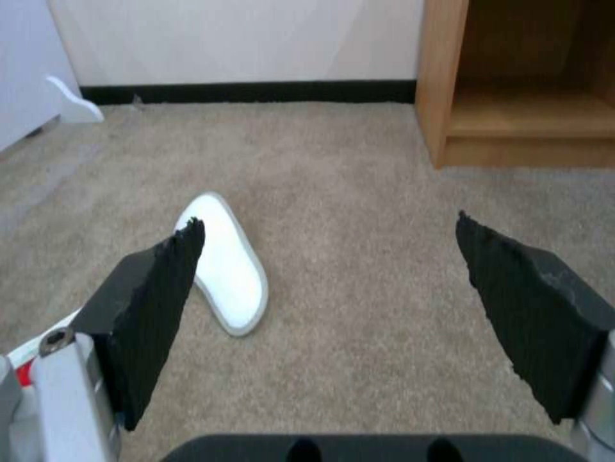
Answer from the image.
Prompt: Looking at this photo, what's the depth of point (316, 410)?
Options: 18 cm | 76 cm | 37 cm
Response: 37 cm

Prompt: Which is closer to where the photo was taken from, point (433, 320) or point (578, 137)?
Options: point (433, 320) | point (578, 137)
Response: point (433, 320)

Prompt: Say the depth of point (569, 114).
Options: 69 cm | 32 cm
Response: 69 cm

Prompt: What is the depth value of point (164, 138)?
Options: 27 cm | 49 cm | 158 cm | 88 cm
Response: 88 cm

